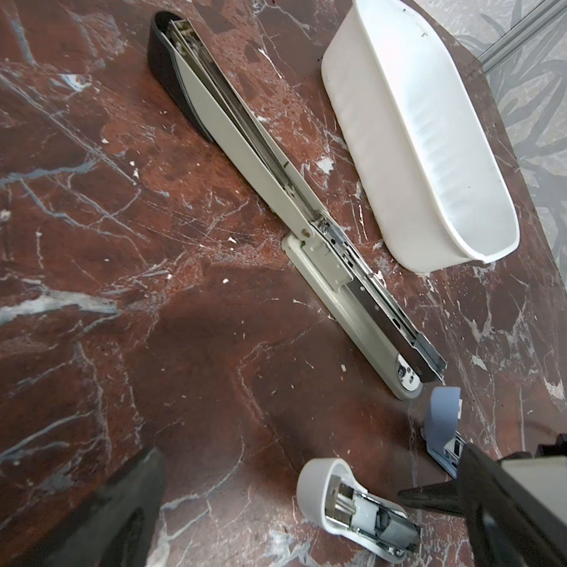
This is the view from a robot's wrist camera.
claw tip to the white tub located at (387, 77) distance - 24.9 cm.
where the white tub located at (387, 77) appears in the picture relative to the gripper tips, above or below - Above.
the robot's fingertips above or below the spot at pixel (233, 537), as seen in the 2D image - Above.
